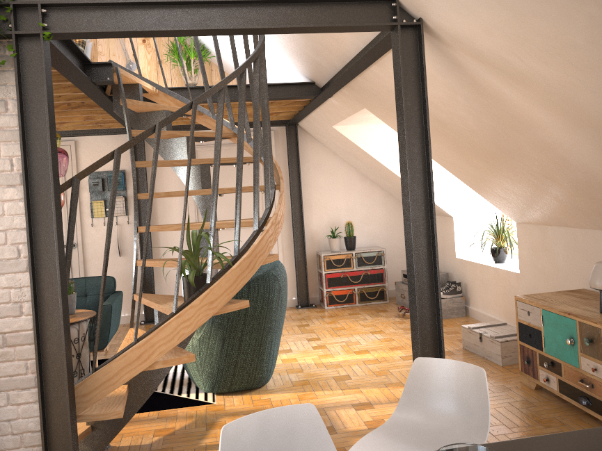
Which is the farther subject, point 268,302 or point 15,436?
point 268,302

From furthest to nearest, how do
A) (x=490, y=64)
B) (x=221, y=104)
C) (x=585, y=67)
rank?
(x=221, y=104) → (x=490, y=64) → (x=585, y=67)

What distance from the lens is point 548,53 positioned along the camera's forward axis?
274 centimetres

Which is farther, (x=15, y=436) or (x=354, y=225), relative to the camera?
(x=354, y=225)

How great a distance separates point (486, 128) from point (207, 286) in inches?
81.4

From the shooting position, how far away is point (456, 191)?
23.1 ft

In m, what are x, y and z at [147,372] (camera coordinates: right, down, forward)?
(-0.92, 0.89, 3.78)

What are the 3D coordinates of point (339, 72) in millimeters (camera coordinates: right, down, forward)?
(306, -1223, 4866)

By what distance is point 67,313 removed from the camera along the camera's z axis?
309 centimetres

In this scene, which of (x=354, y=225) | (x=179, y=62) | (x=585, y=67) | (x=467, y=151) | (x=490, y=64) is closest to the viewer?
(x=585, y=67)

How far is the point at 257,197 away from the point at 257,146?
0.33 m

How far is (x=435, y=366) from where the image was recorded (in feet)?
7.52

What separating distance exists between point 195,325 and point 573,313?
2319 millimetres

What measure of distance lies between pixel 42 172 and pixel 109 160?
1.21ft

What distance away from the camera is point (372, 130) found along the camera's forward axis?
6.85m

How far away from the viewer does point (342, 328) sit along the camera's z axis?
6.67m

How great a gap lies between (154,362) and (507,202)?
10.8ft

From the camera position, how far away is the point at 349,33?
402cm

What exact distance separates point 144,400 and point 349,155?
4545mm

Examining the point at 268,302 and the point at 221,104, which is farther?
the point at 268,302

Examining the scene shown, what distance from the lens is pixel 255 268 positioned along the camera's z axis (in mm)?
3708

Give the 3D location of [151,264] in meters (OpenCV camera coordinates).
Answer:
(-1.00, 0.26, 4.17)

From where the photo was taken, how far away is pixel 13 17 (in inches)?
114
